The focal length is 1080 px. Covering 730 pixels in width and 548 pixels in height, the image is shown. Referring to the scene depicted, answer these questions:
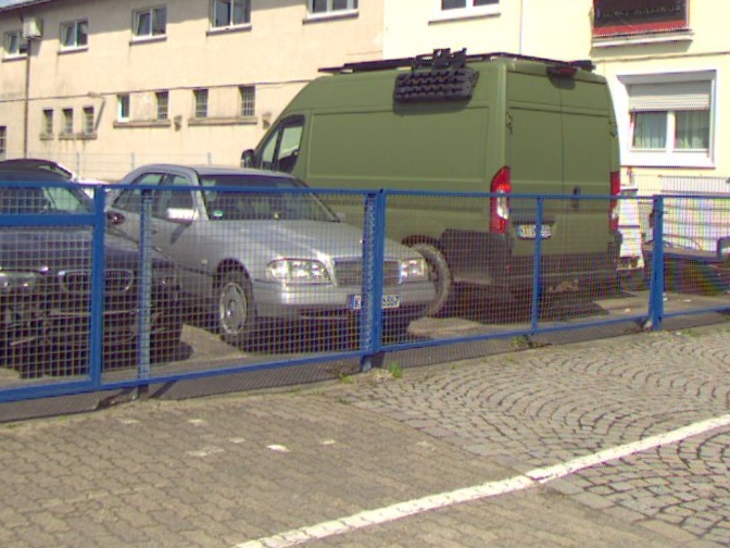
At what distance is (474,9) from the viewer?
2469 centimetres

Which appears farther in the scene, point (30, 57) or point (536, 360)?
point (30, 57)

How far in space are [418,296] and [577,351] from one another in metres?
1.38

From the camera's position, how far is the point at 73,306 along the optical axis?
6.69 m

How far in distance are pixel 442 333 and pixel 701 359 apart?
2.08 meters

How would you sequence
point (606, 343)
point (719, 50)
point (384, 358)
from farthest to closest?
point (719, 50) → point (606, 343) → point (384, 358)

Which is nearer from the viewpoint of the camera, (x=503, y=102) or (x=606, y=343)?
(x=606, y=343)

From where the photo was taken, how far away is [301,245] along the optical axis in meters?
8.46

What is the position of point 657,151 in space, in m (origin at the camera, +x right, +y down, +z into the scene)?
(5.73, -2.35, 21.88)

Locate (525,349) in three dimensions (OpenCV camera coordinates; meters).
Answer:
(1.28, 0.59, 9.07)

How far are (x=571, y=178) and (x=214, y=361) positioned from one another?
473 centimetres

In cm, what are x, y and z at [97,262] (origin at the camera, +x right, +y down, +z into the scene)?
(-151, -6, 595)

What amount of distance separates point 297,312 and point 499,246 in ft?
7.75

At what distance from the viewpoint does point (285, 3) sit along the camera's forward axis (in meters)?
29.0

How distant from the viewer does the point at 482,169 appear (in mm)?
10375

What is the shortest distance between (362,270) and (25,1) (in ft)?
111

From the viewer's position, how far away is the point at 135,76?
1341 inches

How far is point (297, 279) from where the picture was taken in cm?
832

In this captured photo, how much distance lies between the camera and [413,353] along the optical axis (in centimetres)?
864

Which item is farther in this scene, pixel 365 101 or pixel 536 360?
pixel 365 101

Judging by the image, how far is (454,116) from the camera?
10.7 m

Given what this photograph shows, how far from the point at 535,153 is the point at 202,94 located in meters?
22.8

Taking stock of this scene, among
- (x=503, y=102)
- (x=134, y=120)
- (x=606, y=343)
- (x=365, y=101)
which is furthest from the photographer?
(x=134, y=120)
